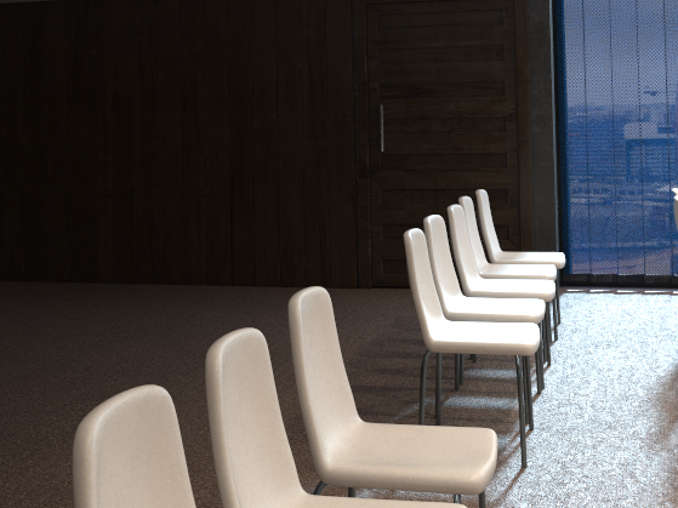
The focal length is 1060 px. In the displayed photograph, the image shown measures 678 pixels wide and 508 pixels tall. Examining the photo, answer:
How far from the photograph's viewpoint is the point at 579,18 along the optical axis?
823cm

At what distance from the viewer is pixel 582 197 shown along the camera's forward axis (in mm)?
8419

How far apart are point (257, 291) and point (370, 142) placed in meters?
1.50

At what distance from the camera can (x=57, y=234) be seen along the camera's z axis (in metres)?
9.36

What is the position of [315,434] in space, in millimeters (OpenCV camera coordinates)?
(-60, 467, 2921)

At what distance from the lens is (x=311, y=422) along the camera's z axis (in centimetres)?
292

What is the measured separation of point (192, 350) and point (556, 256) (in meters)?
2.37

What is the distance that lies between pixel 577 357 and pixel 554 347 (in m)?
0.27

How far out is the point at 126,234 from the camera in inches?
362

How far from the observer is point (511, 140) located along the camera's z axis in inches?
326

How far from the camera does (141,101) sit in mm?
9009

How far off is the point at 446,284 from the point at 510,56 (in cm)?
341

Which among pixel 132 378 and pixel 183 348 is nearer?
pixel 132 378

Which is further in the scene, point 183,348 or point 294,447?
point 183,348

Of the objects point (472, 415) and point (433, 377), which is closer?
point (472, 415)

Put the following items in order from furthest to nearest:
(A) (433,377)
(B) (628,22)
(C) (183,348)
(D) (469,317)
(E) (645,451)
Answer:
(B) (628,22) > (C) (183,348) > (A) (433,377) > (D) (469,317) > (E) (645,451)

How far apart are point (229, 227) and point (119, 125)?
132cm

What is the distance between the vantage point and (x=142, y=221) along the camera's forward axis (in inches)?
360

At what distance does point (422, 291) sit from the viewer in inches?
186

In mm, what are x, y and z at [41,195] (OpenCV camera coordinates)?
(-2599, -512, 9359)

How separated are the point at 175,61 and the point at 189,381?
3.84m

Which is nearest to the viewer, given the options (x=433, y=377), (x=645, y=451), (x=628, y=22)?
(x=645, y=451)

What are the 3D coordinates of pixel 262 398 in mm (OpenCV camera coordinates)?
(-183, 339, 2650)
